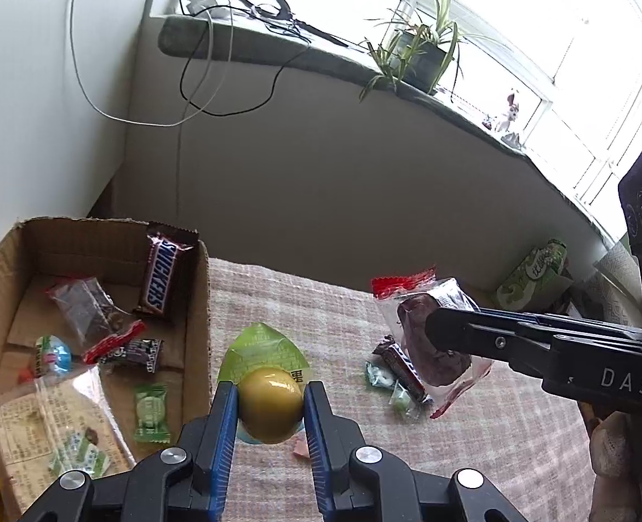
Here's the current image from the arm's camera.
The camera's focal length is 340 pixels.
Tell me if the cracker pack at pixel [58, 434] is nearer to the camera than 30 cm.
=> yes
Ranking the spot at [459, 220] and the plant at pixel [412, 51] by distance from the camera, which comes out farther?
=> spot at [459, 220]
How far into the scene is the green package at pixel [535, 278], counting from the camera, in cm?
=> 88.4
the green wrapper at pixel [263, 348] further than 26 cm from cam
=> no
Please tell me the depth of the spot at [57, 163] as seen from the camera. In cm, please.
=> 31.2
